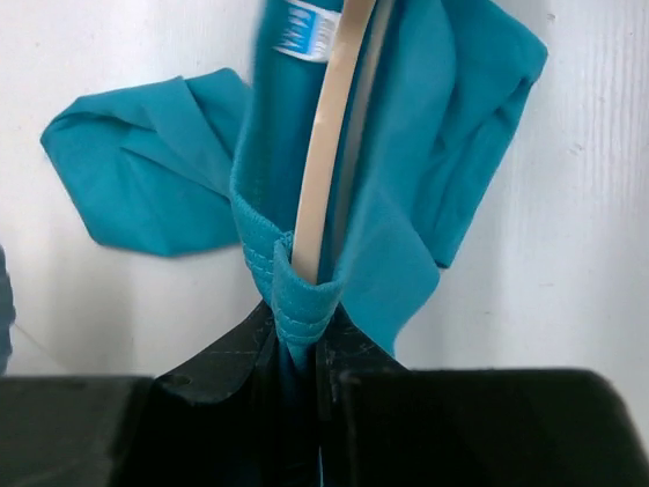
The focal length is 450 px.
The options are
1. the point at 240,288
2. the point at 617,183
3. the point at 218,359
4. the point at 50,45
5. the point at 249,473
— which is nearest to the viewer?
the point at 249,473

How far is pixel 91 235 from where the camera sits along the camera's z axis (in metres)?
0.38

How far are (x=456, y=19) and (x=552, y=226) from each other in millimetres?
144

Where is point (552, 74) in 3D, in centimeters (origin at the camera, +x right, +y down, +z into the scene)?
(14.4, -10.7, 28.6)

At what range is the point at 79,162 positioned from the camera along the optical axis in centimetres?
37.1

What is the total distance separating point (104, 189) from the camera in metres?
0.37

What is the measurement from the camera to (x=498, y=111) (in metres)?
0.29

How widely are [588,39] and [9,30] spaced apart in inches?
18.66

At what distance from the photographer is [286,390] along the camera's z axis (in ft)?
0.33

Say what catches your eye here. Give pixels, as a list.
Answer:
- white label (310,28)

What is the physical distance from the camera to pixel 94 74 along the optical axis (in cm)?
38.2

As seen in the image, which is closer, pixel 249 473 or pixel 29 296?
pixel 249 473

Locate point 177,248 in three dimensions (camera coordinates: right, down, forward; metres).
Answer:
(-0.117, 0.004, 0.357)

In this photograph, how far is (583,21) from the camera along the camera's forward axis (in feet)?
0.92

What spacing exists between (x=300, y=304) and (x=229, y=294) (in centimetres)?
26.7

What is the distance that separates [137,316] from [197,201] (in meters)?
0.12

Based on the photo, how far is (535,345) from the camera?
0.959ft

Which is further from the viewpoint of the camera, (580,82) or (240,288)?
(240,288)
